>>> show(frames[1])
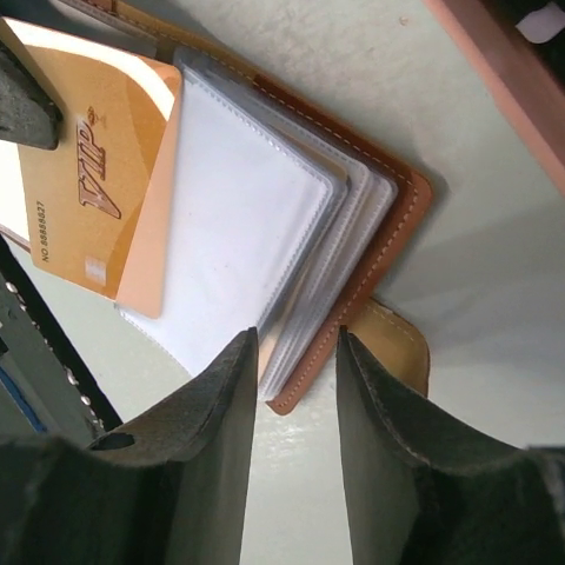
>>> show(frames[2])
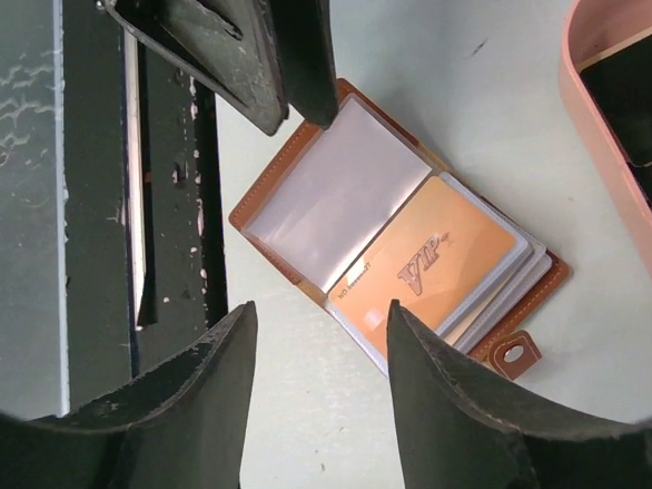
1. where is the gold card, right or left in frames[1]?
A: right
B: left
B
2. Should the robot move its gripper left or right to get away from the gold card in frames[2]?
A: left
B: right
A
